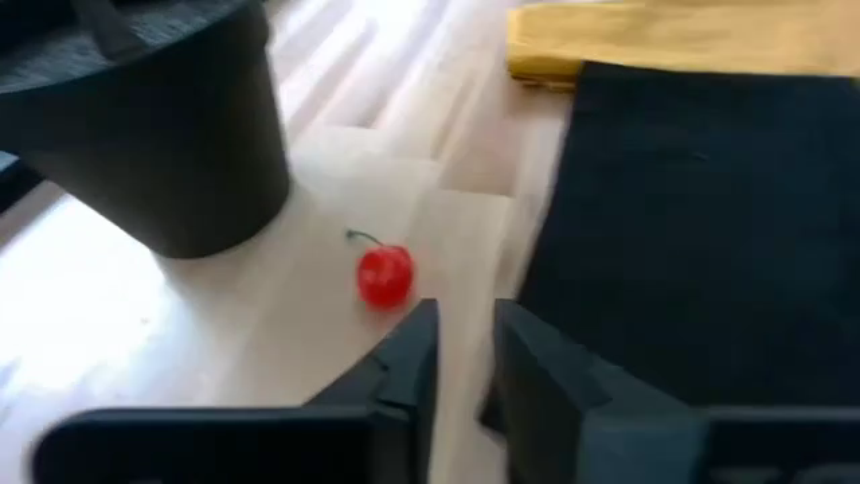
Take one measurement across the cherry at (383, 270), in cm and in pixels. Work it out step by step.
Physical size ~ 2.9 cm
Edge pixels: (379, 242), (391, 313)
Apparent size = sqrt((391 - 379)**2 + (313 - 242)**2) = 72 px
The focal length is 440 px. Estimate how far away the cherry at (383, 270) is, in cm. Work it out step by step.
Depth = focal length * physical size / apparent size = 440 * 2.9 / 72 = 17.7 cm
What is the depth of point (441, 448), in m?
0.14
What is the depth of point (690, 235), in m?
0.17
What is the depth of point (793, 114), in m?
0.21
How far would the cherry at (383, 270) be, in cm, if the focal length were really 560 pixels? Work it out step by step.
Depth = focal length * physical size / apparent size = 560 * 2.9 / 72 = 22.6 cm
